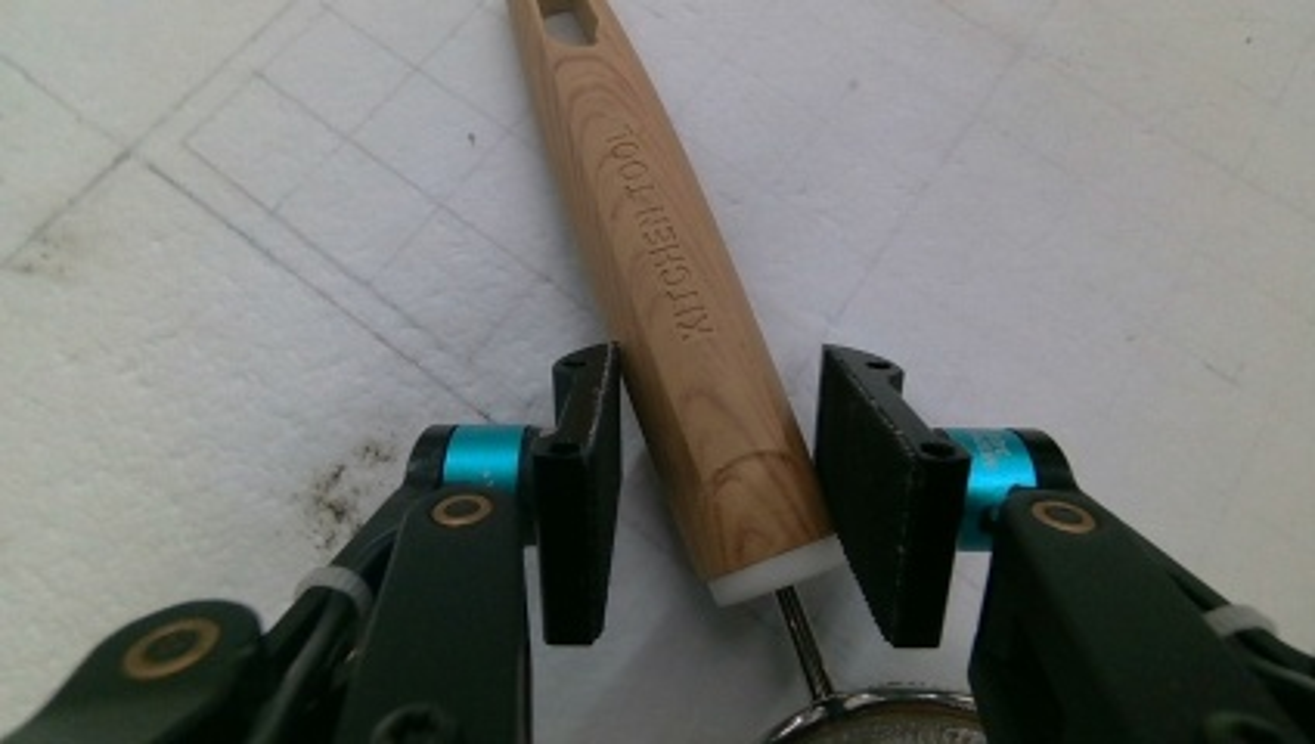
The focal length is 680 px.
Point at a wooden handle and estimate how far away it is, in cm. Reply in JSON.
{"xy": [717, 426], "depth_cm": 8.7}
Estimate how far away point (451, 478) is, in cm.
7.5
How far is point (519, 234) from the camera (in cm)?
12.3
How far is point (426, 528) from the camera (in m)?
0.064
